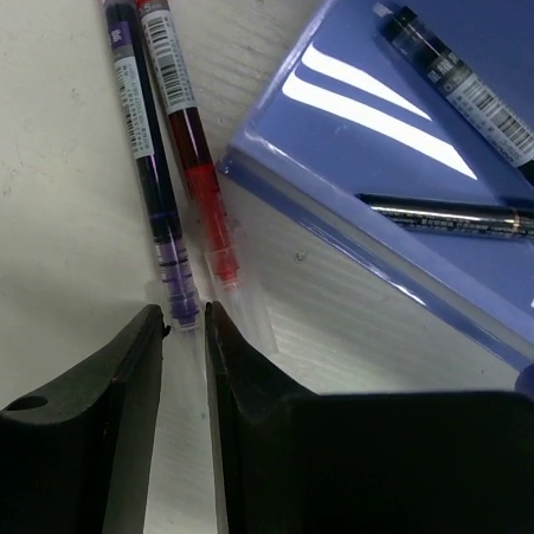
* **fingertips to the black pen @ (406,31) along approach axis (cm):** 6.0
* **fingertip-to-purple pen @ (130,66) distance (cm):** 7.8
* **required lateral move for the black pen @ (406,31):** right
